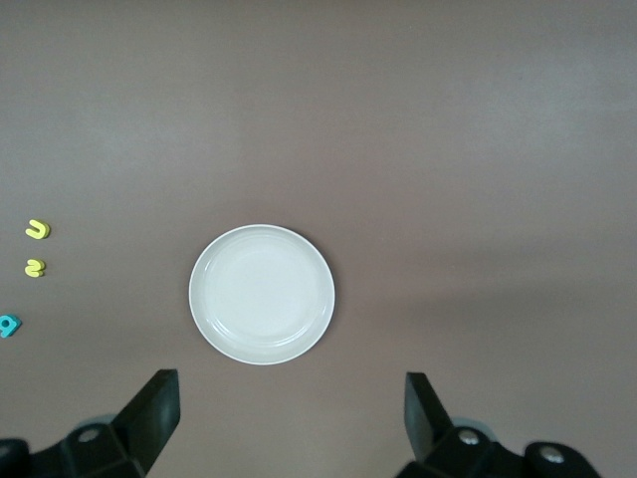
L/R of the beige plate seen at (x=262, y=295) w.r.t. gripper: left
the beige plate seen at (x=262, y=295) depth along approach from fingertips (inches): 15
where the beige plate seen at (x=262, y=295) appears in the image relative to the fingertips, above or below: above
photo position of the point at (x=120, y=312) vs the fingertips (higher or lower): higher
